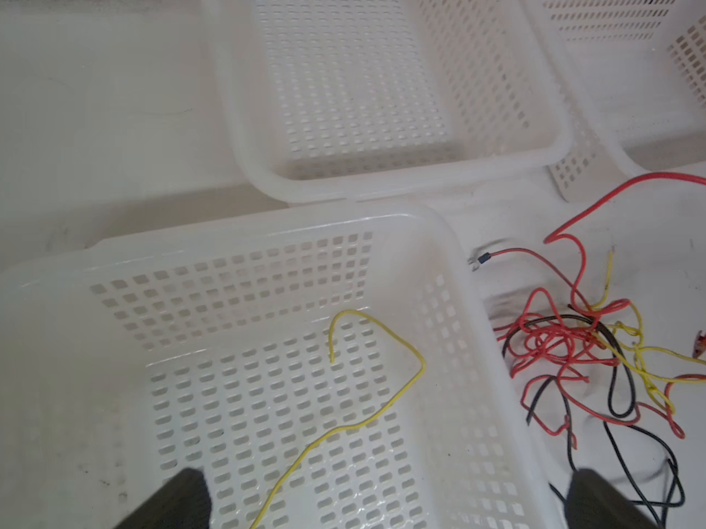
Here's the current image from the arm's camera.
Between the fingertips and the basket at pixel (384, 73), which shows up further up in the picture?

the basket at pixel (384, 73)

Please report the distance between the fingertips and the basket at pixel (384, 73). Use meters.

0.407 meters

